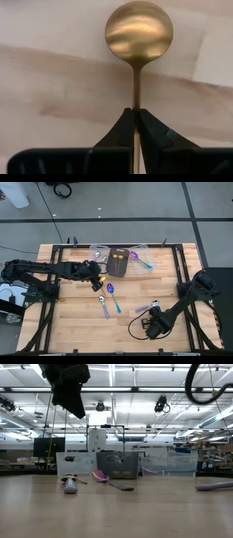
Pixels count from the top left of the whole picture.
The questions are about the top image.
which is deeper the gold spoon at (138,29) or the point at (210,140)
the point at (210,140)

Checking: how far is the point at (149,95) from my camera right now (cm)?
11.7 cm

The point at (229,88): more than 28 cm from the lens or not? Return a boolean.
false

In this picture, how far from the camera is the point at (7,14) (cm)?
10.9 cm

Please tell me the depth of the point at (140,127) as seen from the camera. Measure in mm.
94 mm

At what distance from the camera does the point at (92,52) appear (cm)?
11.2 cm

